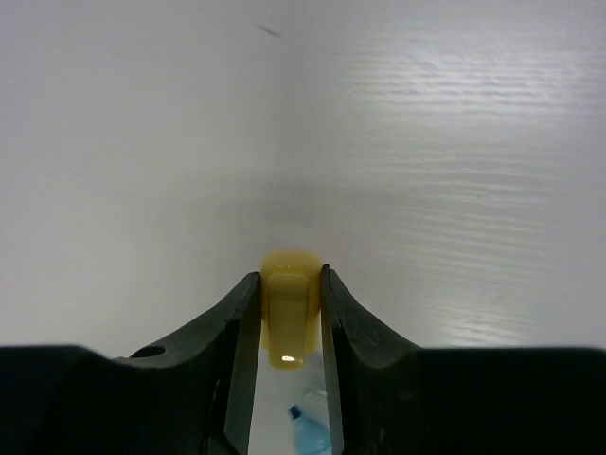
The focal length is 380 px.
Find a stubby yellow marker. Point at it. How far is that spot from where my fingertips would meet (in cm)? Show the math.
Where the fingertips would meet: at (291, 278), depth ≈ 14.9 cm
Stubby yellow marker: at (289, 270), depth ≈ 13.6 cm
Ahead = object depth - fingertip depth = 13.6 - 14.9 = -1.3 cm
Right of the fingertips ≈ 0.0 cm
Down from the fingertips ≈ -0.5 cm
Distance = √(ahead² + right² + down²) = √((-1.3)² + 0.0² + (-0.5)²) = 1.4 cm
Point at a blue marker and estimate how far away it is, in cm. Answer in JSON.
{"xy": [312, 436], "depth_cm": 19.6}
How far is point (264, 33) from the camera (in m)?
0.171
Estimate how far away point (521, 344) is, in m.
0.177
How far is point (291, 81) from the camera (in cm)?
17.3
